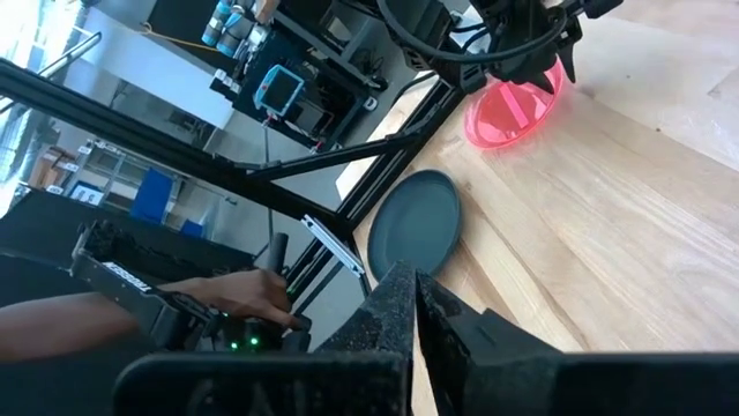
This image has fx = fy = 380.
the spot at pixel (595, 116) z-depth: 0.428 metres
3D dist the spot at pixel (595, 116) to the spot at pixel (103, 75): 5.247 metres
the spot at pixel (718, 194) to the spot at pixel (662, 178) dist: 0.045 metres
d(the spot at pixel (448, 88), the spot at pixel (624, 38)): 0.268 metres
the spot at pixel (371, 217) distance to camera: 0.713 metres
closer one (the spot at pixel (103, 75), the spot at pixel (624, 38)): the spot at pixel (624, 38)
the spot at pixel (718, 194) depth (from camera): 0.313 metres
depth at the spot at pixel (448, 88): 0.647 metres
